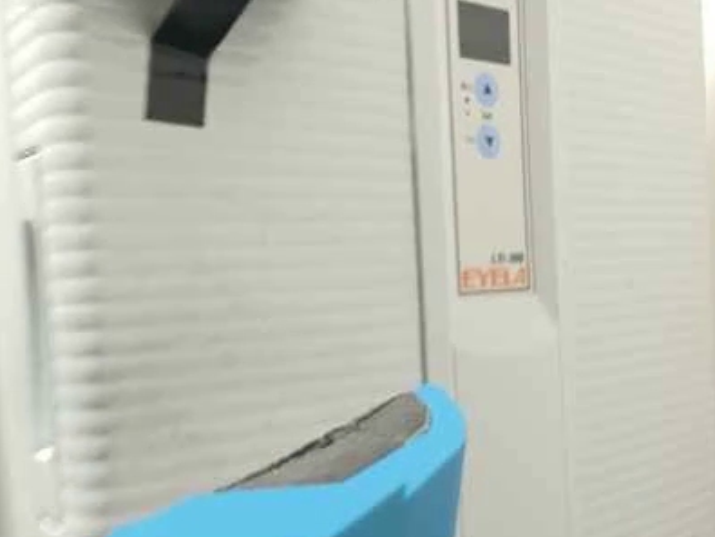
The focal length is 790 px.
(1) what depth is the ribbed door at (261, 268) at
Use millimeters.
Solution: 237 mm.
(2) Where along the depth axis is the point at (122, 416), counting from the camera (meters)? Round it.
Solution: 0.21 m.
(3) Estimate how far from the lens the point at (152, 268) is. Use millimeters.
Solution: 216 mm.
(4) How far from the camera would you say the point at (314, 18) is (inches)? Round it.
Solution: 10 in.
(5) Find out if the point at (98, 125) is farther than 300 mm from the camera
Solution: No.
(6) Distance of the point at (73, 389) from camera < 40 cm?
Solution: Yes.
